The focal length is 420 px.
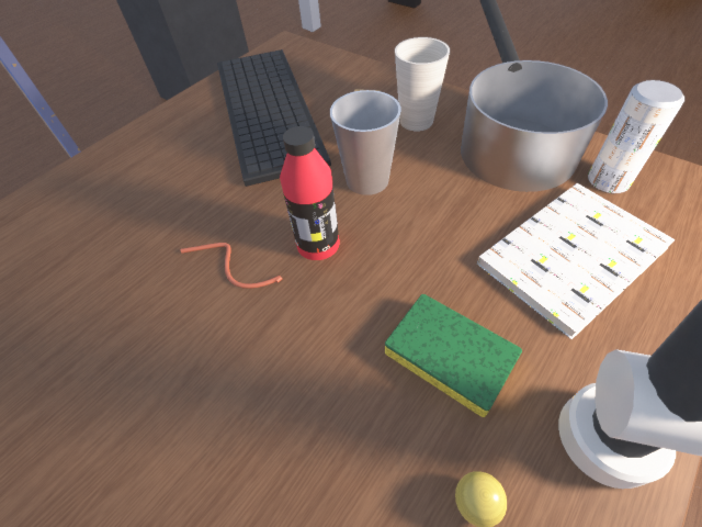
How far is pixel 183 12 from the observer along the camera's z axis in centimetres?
160.0

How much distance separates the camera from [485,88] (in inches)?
23.95

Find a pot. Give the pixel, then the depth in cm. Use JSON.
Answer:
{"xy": [528, 109], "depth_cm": 64.5}

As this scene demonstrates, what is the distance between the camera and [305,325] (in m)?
0.466

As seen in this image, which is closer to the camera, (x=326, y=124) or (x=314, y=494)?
(x=314, y=494)

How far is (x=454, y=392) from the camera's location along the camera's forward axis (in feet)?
1.295

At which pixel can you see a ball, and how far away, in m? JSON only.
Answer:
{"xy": [480, 499], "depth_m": 0.322}

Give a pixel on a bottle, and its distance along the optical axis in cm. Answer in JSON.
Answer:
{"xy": [308, 195], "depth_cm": 43.3}

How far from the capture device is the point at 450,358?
407 millimetres

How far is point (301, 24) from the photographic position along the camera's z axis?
94.88 inches

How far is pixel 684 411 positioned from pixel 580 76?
47.1cm

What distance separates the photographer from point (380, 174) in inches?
21.82

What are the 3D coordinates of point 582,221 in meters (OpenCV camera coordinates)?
(0.285, -0.052, 0.514)

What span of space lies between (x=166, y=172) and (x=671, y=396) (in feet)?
2.136

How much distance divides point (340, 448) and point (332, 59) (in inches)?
28.02

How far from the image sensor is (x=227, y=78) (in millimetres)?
762

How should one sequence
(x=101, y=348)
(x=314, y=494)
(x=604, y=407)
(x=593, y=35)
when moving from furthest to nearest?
(x=593, y=35), (x=101, y=348), (x=314, y=494), (x=604, y=407)

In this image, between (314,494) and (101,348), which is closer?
(314,494)

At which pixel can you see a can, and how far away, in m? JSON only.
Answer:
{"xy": [635, 135], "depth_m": 0.487}

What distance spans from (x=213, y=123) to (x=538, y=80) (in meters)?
0.516

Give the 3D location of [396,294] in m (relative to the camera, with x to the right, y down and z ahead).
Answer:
(0.053, 0.036, 0.483)
